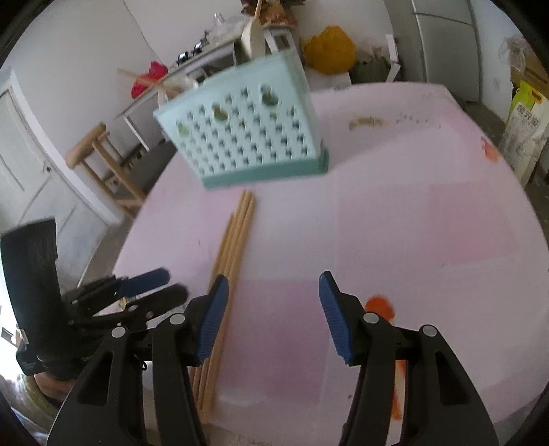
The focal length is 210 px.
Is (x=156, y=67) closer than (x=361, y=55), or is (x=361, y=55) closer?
(x=156, y=67)

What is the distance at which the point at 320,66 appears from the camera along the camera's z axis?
1.25 m

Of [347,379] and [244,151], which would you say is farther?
[244,151]

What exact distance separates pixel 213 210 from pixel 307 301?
0.571ft

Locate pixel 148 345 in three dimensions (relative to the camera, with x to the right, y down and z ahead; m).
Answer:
(-0.049, 0.047, 0.064)

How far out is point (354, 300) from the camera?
0.09 m

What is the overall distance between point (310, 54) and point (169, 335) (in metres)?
1.81

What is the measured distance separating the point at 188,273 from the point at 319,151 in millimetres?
199

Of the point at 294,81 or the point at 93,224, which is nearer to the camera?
the point at 294,81

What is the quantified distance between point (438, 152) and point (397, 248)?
159 mm

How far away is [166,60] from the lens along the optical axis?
1.67 metres

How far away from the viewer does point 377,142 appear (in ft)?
0.79

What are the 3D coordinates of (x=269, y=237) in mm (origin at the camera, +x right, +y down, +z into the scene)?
(-2, 10, 208)

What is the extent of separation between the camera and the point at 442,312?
105mm

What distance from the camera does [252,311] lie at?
16.5 cm

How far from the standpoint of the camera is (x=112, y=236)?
4.809 feet

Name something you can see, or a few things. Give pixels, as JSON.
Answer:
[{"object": "wooden chair", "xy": [102, 164]}]

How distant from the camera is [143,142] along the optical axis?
1241 mm
